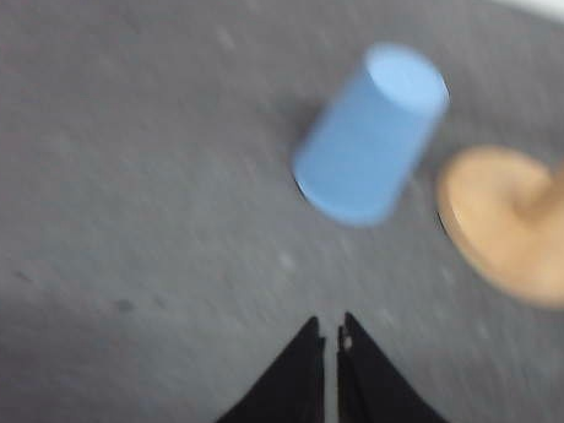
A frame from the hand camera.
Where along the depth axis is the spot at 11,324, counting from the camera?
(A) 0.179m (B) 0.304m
B
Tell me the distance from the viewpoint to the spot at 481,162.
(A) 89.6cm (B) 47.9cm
B
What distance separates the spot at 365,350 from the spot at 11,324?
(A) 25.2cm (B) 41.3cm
A
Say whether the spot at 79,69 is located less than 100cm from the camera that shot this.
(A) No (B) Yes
B
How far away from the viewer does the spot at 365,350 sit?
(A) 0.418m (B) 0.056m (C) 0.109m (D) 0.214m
C
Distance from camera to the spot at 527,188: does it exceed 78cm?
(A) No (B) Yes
A
